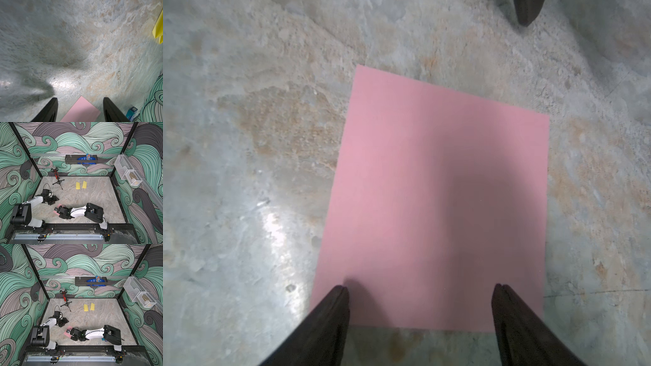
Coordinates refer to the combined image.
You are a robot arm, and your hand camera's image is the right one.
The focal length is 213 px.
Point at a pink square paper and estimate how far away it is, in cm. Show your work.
Position in the image: (438, 191)
Edges: (332, 190), (545, 232)
Span in the image = √((545 - 332)² + (232 - 190)²) = 217 px
Actual span ≈ 12.2 cm
Depth = focal length · actual span / span in the image = 213 · 12.2 / 217 = 12.0 cm
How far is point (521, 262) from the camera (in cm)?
12.2
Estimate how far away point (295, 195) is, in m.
0.103
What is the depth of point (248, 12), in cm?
11.0
